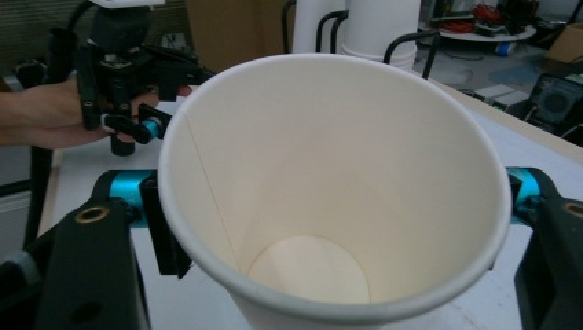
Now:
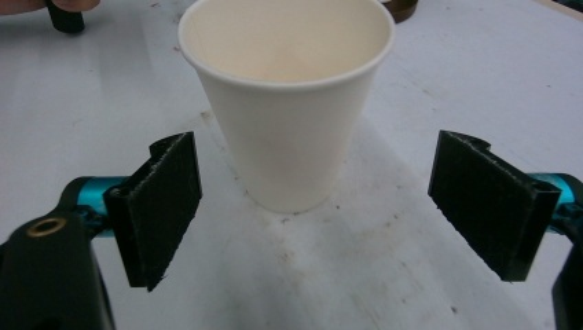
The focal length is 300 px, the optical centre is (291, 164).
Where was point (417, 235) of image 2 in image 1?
out of view
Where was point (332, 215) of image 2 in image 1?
out of view
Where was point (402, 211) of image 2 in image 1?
out of view
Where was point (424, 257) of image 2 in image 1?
out of view
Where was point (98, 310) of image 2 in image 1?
on the gripper
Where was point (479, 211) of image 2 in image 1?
on the gripper
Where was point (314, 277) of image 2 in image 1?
out of view
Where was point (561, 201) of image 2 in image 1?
on the gripper
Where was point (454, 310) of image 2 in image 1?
out of view
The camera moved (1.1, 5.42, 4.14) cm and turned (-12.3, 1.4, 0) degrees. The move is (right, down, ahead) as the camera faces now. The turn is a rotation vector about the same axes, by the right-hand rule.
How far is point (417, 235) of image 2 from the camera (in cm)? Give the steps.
Match in image 1: out of view, so can't triangulate
Depth ≈ 15.0 cm
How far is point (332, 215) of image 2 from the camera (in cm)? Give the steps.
Match in image 1: out of view, so can't triangulate
Depth ≈ 15.8 cm
